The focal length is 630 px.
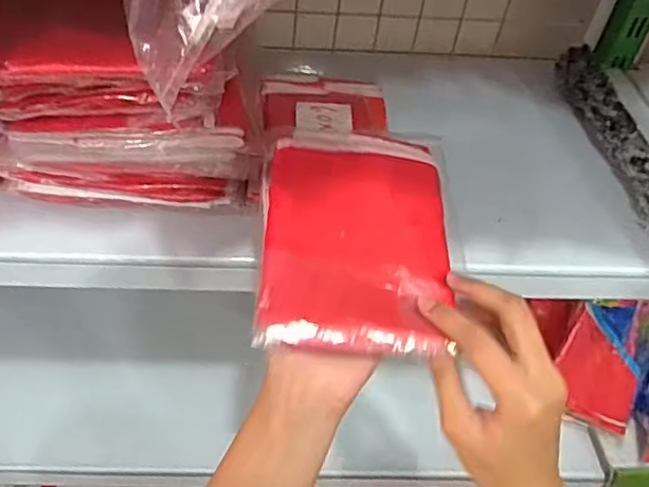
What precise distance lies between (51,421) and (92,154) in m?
0.49

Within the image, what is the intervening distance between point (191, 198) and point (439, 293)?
230 millimetres

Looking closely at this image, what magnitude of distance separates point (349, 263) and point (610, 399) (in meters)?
0.55

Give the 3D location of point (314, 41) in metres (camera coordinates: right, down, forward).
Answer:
(-0.013, -0.248, 0.775)

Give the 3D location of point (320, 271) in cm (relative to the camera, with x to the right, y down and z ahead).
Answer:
(-0.4, 1.7, 39.4)

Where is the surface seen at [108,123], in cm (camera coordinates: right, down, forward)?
(-16.0, -8.9, 45.3)

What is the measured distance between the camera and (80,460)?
0.81 m

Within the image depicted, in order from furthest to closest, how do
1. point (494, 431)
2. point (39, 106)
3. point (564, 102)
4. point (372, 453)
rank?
point (372, 453), point (564, 102), point (39, 106), point (494, 431)

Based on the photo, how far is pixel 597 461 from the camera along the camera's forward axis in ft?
2.68

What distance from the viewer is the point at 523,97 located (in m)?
0.71

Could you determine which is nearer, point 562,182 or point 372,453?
point 562,182

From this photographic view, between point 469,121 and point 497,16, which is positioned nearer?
point 469,121

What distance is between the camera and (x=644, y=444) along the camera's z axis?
0.82 meters

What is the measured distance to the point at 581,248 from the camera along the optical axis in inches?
22.37

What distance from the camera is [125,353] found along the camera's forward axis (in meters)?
0.85

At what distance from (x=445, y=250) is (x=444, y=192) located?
0.05 meters

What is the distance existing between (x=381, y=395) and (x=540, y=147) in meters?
0.36

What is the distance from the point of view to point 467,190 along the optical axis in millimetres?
598

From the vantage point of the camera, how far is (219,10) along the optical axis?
240 millimetres

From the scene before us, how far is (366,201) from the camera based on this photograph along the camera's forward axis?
433 millimetres

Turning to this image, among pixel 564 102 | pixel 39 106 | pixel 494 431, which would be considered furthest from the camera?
pixel 564 102

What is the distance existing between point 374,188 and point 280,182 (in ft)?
0.21

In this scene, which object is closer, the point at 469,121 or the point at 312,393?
the point at 312,393
